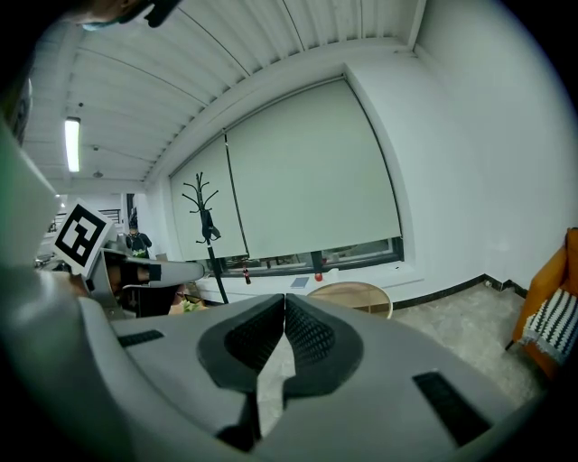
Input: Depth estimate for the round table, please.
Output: 0.96 m.
